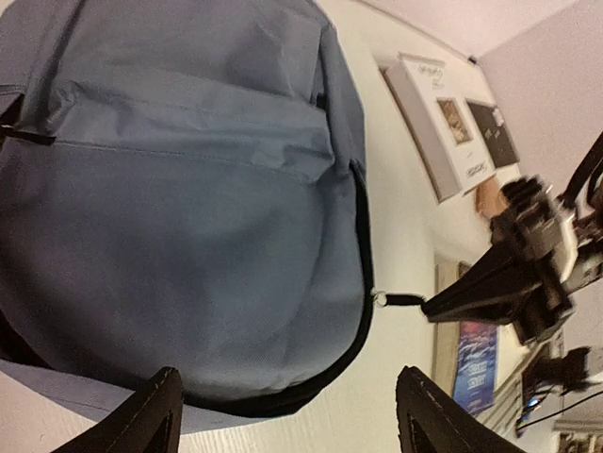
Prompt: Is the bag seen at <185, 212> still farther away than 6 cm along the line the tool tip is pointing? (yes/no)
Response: yes

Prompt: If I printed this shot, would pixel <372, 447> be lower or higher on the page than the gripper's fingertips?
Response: lower

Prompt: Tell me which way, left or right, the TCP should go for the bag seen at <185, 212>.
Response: left

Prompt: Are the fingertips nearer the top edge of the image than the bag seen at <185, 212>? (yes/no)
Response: no

